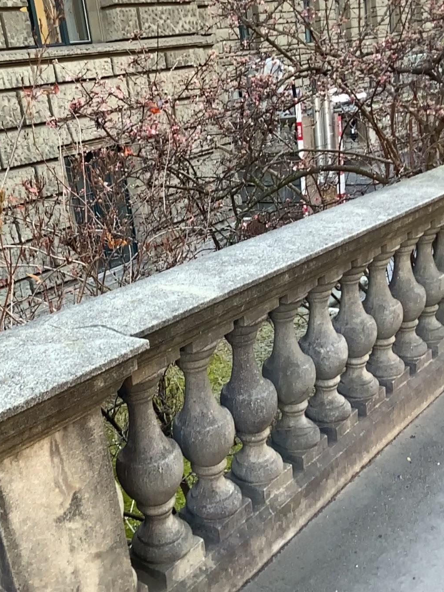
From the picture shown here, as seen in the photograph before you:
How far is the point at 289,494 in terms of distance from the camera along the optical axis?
2.56 m

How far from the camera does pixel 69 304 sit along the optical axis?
2007 mm

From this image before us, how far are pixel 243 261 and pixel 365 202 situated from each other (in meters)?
0.97

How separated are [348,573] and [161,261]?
1.26 metres

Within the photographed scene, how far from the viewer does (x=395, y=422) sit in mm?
3154

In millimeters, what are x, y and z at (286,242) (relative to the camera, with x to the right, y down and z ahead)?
(226, -191, 2459)

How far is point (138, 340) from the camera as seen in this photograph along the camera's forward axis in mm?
1638

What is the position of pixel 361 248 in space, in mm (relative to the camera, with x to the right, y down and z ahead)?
(537, -183, 2694)

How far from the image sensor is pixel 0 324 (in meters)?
1.79

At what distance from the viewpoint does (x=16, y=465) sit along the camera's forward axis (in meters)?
1.51

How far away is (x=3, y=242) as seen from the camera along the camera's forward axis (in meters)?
2.06

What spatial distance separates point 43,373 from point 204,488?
1018 mm

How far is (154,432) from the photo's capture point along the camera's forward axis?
2022 millimetres

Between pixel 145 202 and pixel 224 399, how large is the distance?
80cm

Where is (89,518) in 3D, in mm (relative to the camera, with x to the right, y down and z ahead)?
(-320, 535, 1674)

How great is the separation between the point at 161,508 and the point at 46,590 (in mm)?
541

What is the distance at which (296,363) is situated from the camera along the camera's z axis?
2.53m
